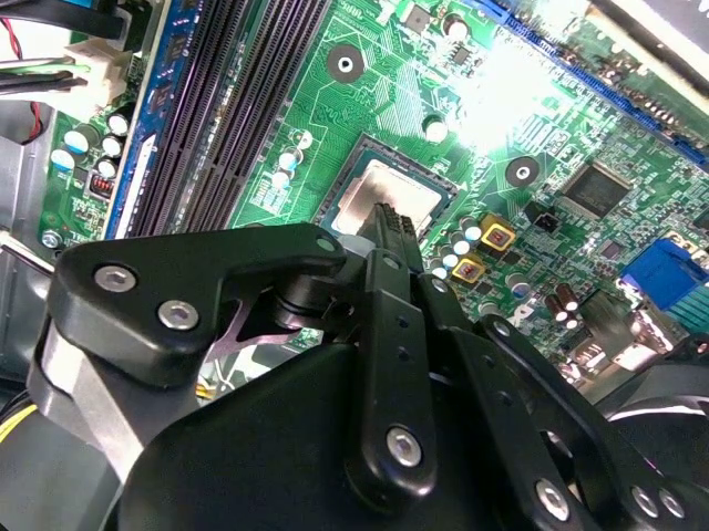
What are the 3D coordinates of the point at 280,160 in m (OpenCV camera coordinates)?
(-0.026, -0.036, 0.155)

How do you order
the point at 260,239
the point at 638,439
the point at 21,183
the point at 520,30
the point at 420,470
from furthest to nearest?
the point at 21,183 > the point at 638,439 > the point at 520,30 > the point at 260,239 > the point at 420,470

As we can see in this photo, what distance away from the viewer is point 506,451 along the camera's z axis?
0.072 m

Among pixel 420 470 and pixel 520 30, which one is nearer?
pixel 420 470

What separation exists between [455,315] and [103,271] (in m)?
0.083

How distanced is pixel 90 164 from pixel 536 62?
6.39 inches

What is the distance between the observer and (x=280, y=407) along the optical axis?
0.068 m

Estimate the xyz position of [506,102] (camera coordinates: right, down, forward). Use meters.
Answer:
(0.053, -0.055, 0.149)

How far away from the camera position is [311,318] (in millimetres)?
112

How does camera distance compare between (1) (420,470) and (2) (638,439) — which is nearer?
(1) (420,470)

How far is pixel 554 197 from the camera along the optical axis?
16.9 centimetres

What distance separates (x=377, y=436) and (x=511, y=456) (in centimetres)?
2.5

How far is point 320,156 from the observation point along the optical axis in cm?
16.1

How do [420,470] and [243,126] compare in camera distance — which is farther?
[243,126]

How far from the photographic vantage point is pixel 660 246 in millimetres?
177

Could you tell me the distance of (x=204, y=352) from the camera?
7.2cm

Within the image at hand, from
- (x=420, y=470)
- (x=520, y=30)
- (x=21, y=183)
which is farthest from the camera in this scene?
(x=21, y=183)

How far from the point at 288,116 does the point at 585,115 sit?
0.104 metres

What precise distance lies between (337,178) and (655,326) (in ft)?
0.469

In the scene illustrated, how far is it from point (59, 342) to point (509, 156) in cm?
14.8

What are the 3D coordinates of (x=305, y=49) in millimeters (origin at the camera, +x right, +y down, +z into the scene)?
(-15, -68, 137)

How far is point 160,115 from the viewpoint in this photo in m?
0.138

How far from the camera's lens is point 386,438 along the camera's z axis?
0.064m
